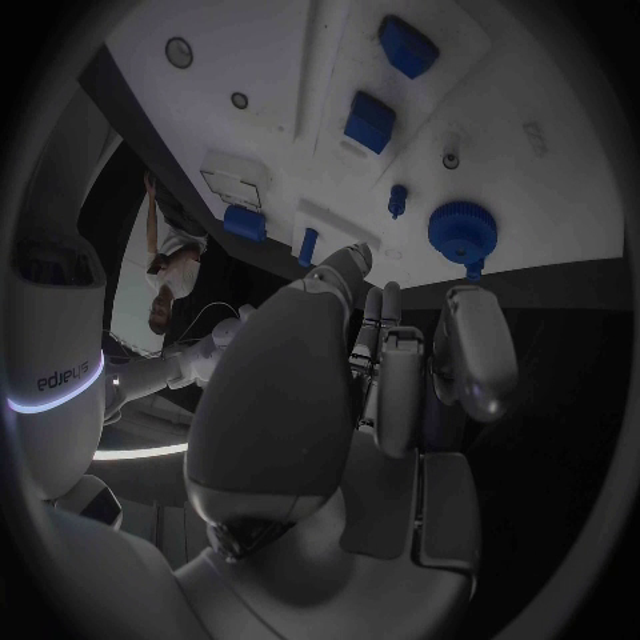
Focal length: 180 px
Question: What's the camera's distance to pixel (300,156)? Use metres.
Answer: 0.128 metres

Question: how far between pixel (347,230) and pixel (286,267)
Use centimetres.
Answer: 36.8 centimetres

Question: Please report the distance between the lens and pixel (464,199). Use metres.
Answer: 0.100 metres

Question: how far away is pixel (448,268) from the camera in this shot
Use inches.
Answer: 8.1 inches

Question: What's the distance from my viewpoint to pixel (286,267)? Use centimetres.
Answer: 53.7 centimetres

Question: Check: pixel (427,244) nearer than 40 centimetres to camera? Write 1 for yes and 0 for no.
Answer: 1

